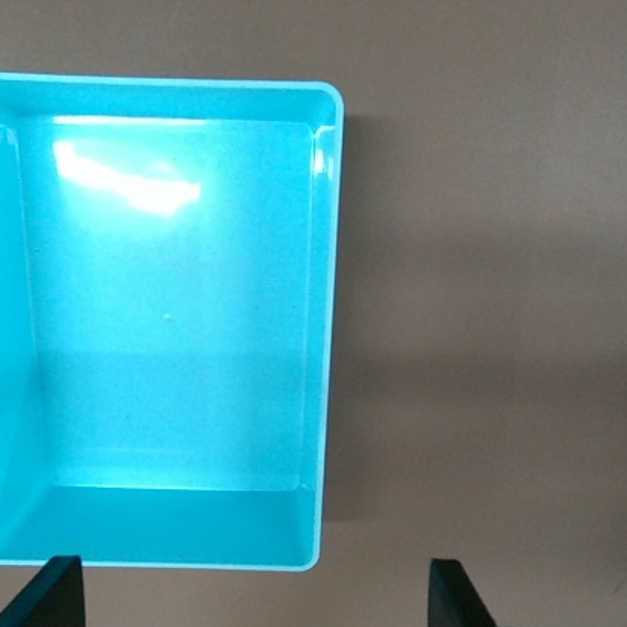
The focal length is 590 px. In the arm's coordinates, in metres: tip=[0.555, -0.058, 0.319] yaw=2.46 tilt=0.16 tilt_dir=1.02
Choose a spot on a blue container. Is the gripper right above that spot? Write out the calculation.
Blue container: at (134, 226)
Going straight down, the gripper lands at: (271, 348)
Offset right in the picture ≈ -0.103 m
Offset up in the picture ≈ 0.100 m
Picture right, in the arm's axes = (cos(yaw), sin(yaw)) = (cos(2.46), sin(2.46)) = (-0.777, 0.630)
Picture up, in the arm's axes = (-sin(yaw), cos(yaw)) = (-0.630, -0.777)
Move = offset right × picture right + offset up × picture up = -0.103 × (-0.777, 0.630) + 0.100 × (-0.630, -0.777) = (0.017, -0.143) m
Goal = tip + move = (0.555, -0.058) + (0.017, -0.143) = (0.572, -0.201) m
Distance to move = √(0.017² + (-0.143)²) = 0.144 m
Lined up (within 0.02 m)? 0.144 ≥ 0.02, so no
